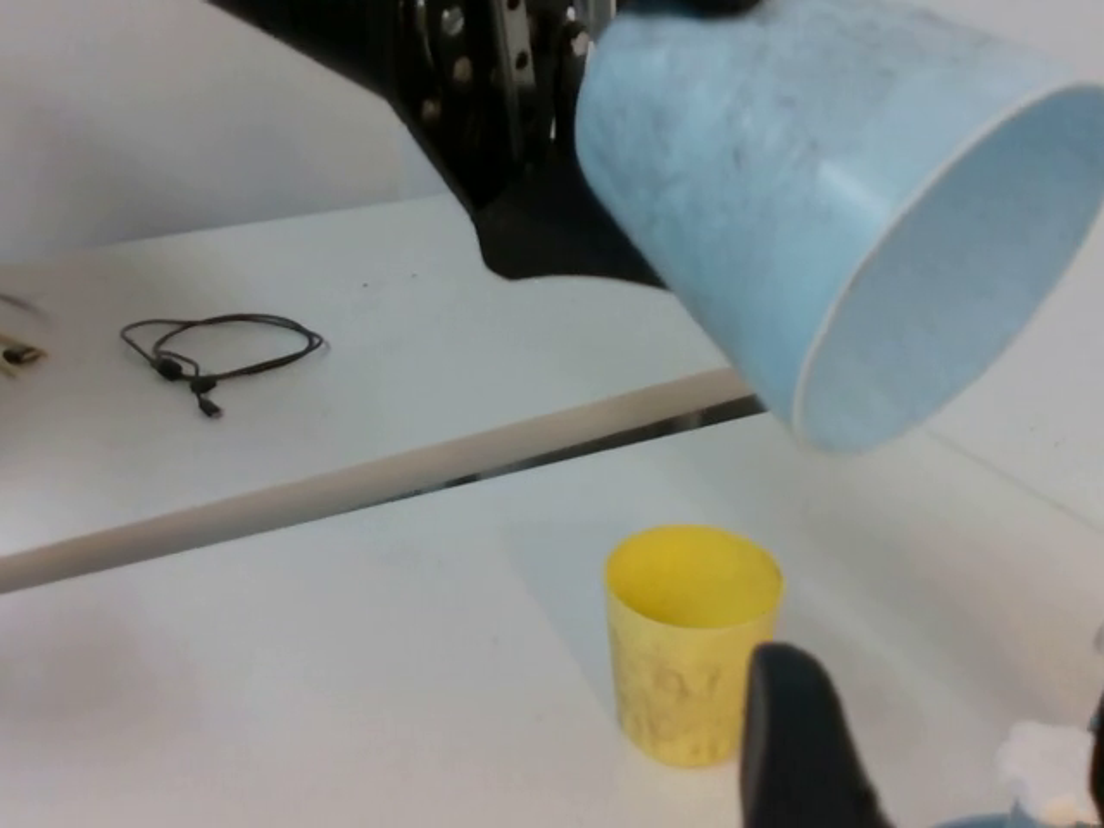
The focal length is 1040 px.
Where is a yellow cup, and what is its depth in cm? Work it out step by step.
Pixel: (692, 590)
Opposite edges: (694, 526), (694, 765)
Apparent size = 765 - 526 = 239 px
Real size ≈ 10.5 cm
Distance from the camera = focal length × real size / apparent size = 1040 × 10.5 / 239 = 45.7 cm
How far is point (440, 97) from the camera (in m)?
0.269
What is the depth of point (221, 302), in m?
1.019
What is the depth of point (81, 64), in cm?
121.0
